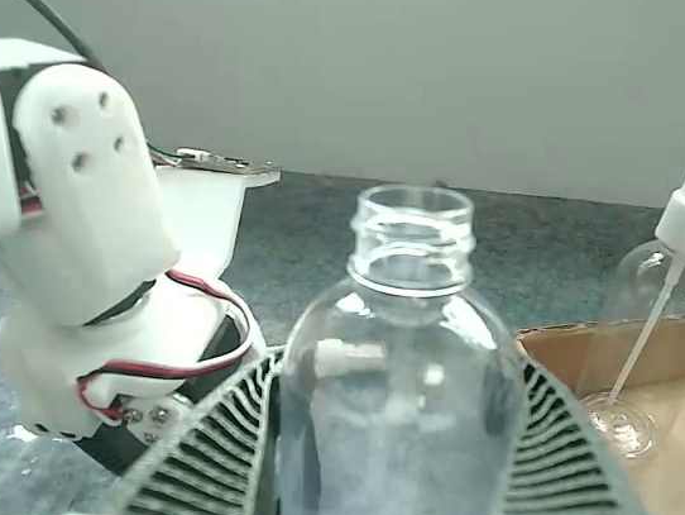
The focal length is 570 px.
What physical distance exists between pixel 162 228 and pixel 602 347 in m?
0.180

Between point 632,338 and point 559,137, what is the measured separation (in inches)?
9.76

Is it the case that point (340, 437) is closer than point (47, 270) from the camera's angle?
Yes

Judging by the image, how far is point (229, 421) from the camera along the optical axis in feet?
0.331

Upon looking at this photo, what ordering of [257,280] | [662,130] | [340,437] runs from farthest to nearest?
[662,130], [257,280], [340,437]

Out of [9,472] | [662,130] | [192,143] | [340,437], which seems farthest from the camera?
[192,143]

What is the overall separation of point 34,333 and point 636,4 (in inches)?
15.33

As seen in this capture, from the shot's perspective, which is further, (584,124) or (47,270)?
(584,124)

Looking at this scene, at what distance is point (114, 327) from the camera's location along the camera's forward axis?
168 millimetres

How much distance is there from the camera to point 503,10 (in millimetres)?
384

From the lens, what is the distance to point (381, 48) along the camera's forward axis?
417mm

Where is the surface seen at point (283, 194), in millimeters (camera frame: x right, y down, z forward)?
(-46, -50, 449)

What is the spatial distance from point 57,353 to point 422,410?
0.371 feet

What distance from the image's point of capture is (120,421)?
0.560ft

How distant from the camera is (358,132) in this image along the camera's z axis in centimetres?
45.7

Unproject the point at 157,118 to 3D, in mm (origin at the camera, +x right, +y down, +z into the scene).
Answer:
(-156, -117, 492)

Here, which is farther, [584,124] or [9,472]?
[584,124]

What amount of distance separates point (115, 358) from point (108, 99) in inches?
2.73

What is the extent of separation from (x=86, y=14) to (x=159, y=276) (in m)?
0.363

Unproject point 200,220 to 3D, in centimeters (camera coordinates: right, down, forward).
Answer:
(-5.0, -1.3, 20.5)

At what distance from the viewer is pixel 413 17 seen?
40.0 cm

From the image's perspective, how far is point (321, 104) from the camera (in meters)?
0.452

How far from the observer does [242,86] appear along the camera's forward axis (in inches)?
18.06
